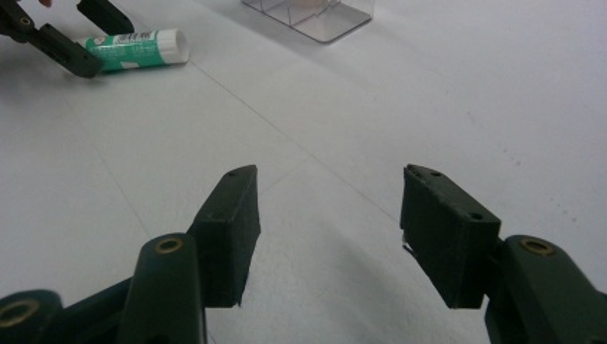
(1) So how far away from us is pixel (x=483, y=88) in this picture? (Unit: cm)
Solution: around 19.9 centimeters
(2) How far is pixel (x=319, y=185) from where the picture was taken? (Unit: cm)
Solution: around 16.5 centimeters
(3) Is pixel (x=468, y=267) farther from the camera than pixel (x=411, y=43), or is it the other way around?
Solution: pixel (x=411, y=43)
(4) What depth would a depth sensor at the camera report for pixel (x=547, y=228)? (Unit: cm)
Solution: around 13.9 centimeters
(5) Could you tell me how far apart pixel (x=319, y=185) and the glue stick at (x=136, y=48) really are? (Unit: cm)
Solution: around 18.2 centimeters
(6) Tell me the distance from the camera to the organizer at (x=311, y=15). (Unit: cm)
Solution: around 26.2 centimeters
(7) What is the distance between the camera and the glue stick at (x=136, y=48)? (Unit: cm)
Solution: around 23.4 centimeters
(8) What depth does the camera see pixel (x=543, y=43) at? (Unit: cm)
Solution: around 22.0 centimeters
